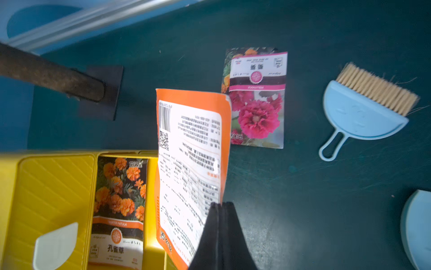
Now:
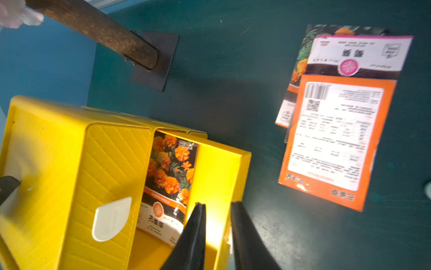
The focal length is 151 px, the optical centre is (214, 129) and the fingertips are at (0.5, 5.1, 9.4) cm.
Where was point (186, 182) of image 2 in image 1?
[140, 199]
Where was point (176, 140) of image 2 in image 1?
[126, 162]
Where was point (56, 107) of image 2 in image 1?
out of view
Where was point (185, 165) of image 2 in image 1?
[138, 183]
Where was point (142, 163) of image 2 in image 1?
[87, 188]
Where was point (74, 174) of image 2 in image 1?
[8, 208]
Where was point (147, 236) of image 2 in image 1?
[107, 267]
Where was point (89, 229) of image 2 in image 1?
[30, 263]
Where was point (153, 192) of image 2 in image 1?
[110, 220]
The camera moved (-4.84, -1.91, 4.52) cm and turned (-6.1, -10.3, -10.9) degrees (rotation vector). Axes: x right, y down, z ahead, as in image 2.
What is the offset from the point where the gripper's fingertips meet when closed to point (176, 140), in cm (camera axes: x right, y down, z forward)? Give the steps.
Match in image 1: (126, 162)
Lens distortion: small
With the camera's turn undone = (126, 162) rotated by (6.1, 10.3, 10.9) degrees = (157, 130)
Parallax in x = 157 - 176 = -19 px
Pixels from centre = 157 - 214 = -57 px
Depth = (focal length · move right - pixels from centre · move ahead) / parallax = (151 · (-4.84) - (-57) · 4.52) / (-19) = (-730.84 - (-257.64)) / (-19) = -473.2 / (-19) = 24.9 cm
Right of the camera ≈ -6.4 cm
Down from the camera ≈ 1.7 cm
From the fingertips = (right, down, depth) - fingertips = (-6.4, 1.7, 24.9) - (0.5, 5.1, 9.4) = (-6.9, -3.4, 15.5) cm
Is that point where the fingertips would close? no
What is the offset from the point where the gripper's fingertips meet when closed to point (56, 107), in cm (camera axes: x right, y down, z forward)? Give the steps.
Match in image 1: out of view, so can't triangulate
Depth ≈ 19.0 cm
Right of the camera ≈ -20.0 cm
Down from the camera ≈ -2.6 cm
From the fingertips = (right, down, depth) - fingertips = (-20.0, -2.6, 19.0) - (0.5, 5.1, 9.4) = (-20.5, -7.7, 9.6) cm
Is that point where the fingertips would close? no
